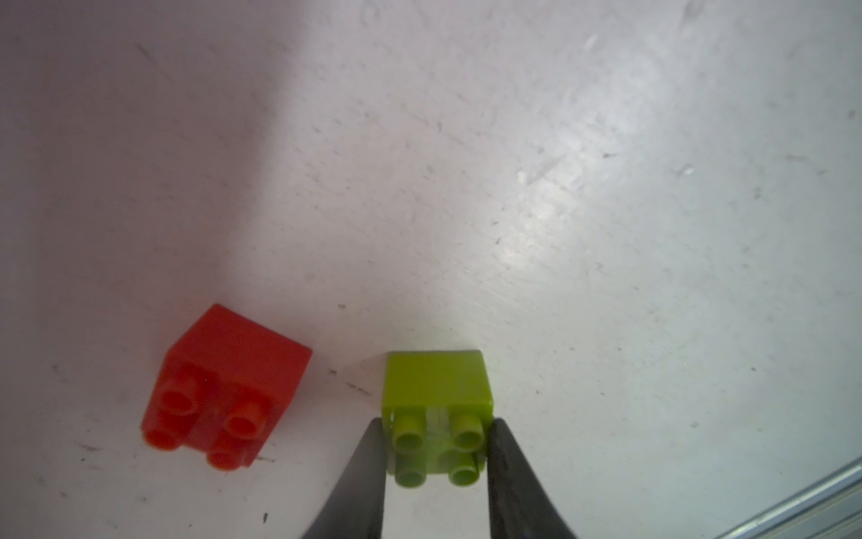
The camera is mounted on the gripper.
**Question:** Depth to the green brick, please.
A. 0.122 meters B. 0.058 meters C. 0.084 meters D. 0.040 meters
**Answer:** C.

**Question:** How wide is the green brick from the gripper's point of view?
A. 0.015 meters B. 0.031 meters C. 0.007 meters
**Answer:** B.

